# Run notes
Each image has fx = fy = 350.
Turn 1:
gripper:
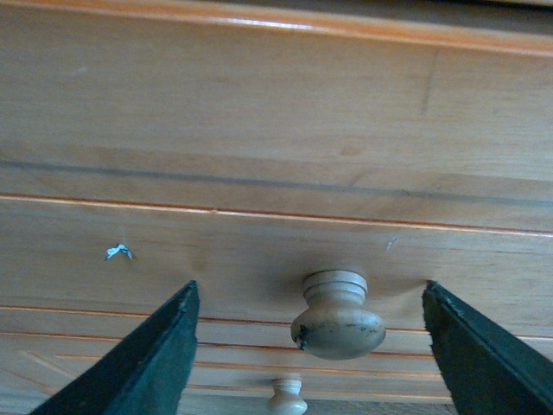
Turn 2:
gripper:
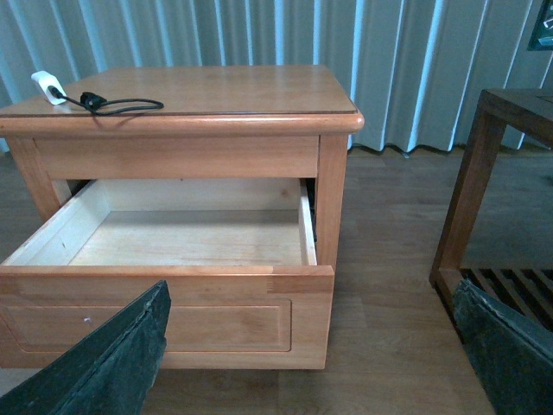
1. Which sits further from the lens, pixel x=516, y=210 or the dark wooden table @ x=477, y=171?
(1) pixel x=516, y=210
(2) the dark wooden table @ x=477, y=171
1
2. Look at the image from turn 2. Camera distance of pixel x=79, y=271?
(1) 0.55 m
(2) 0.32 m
2
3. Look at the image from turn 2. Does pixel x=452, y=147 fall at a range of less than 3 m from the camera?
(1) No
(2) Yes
2
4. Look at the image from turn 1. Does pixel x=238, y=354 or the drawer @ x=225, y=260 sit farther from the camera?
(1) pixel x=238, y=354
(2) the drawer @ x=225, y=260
1
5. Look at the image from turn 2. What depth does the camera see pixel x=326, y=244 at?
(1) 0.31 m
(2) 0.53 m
2
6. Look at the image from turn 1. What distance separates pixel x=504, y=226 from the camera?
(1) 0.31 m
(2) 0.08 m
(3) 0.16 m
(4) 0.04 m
2
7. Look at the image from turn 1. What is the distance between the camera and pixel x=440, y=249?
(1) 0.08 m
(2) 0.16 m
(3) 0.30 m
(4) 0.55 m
1
